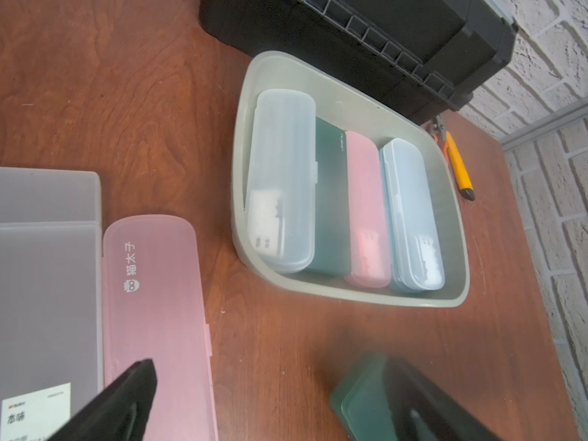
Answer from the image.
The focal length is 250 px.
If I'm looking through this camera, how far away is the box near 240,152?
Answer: Depth: 22.2 centimeters.
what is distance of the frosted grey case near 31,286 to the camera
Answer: The frosted grey case near 31,286 sits about 15.1 centimeters away.
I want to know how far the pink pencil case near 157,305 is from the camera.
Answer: 19.2 centimeters or so.
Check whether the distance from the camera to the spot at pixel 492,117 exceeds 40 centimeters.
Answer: yes
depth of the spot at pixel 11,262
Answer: 14.9 centimeters.
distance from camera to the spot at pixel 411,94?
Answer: Maybe 39.5 centimeters.
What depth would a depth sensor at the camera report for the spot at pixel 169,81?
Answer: I'd say 27.4 centimeters.
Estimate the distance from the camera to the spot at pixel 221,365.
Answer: 22.0 centimeters or so.
